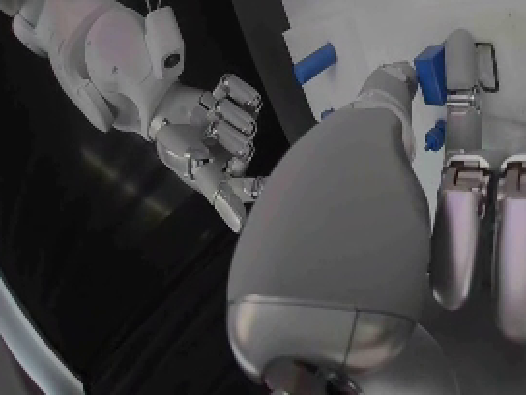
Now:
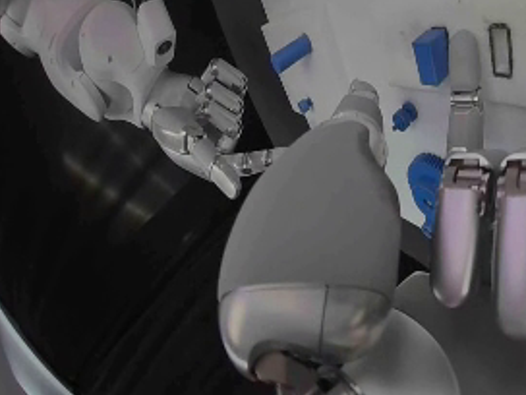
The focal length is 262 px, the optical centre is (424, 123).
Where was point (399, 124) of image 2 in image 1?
[432, 144]
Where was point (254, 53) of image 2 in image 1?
[275, 61]
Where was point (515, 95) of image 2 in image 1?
out of view
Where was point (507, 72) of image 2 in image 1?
out of view
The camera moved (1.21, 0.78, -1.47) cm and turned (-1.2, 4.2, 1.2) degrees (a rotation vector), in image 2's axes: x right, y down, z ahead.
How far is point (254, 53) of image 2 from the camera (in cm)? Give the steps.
Same point in image 1: (275, 61)
Lens distortion: too large to triangulate
Estimated depth ≈ 39.9 cm
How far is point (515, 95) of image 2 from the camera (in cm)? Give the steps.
Same point in image 1: out of view, so can't triangulate
Estimated depth ≈ 13.7 cm
